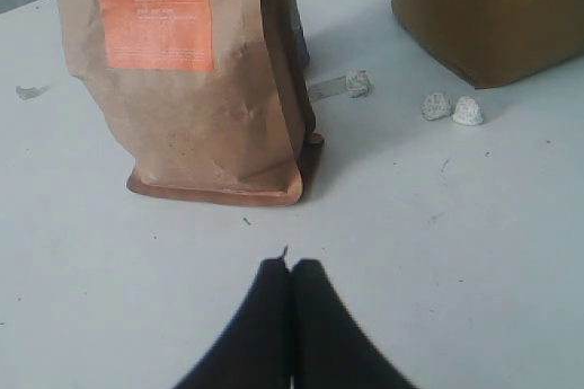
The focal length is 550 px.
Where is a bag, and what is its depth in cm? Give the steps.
Pixel: (178, 40)
Opposite edges: (82, 78), (288, 22)
Size in pixels = √((288 - 82)² + (78 - 22)²) = 213 px
True size ≈ 10.5 cm
Depth = focal length × true size / size in pixels = 550 × 10.5 / 213 = 27.1 cm
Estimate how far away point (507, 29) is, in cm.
34.9
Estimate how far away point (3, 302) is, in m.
0.309
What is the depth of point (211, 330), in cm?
26.9
